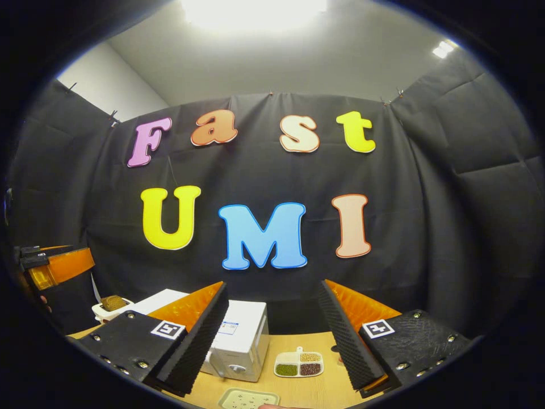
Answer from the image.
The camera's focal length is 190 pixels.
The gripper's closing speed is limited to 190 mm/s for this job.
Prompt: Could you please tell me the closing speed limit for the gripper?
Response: 190 mm/s

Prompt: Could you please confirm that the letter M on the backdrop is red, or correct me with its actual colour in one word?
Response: Blue

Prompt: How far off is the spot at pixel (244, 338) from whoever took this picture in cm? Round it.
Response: Approx. 31 centimetres.

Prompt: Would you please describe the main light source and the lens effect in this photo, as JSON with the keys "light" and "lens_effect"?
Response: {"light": "bright overhead ceiling light", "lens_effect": "fisheye distortion with dark corners"}

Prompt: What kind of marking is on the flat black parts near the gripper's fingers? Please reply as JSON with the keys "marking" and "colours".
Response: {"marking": "square printed tag", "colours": ["black", "white"]}

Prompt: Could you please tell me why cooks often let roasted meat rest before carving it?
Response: Resting helps the meat keep more of its juices when it is cut.

